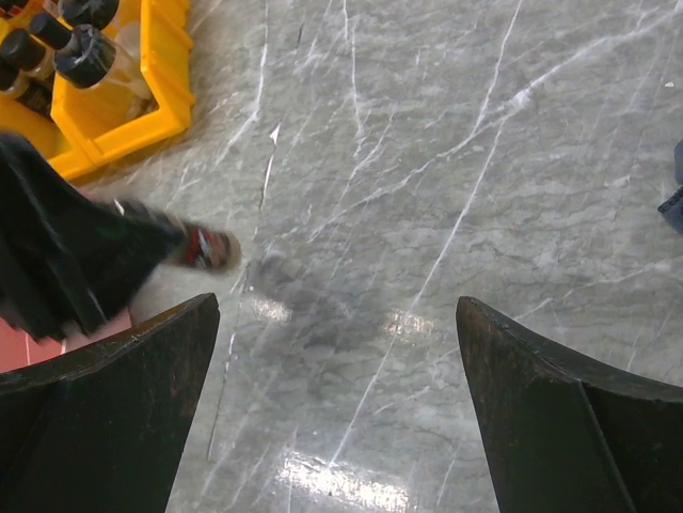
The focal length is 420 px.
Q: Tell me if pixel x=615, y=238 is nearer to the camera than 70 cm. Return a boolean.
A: true
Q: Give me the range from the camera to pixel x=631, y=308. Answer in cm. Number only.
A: 27.4
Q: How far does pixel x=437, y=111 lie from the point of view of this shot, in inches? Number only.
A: 14.6
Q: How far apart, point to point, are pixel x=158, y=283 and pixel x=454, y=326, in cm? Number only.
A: 29.4
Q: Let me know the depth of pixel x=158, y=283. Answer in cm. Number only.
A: 42.3
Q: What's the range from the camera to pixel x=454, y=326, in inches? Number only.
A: 12.2
